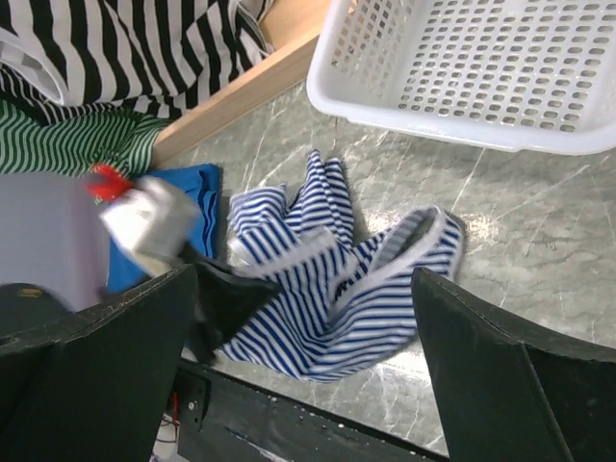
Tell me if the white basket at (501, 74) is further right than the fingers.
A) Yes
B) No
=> A
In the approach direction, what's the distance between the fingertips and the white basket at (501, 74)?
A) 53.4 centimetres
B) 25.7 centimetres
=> B
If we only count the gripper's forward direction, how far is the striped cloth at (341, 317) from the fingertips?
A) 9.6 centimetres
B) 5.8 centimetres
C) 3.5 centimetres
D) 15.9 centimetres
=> A
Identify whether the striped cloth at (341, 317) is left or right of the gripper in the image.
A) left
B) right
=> B
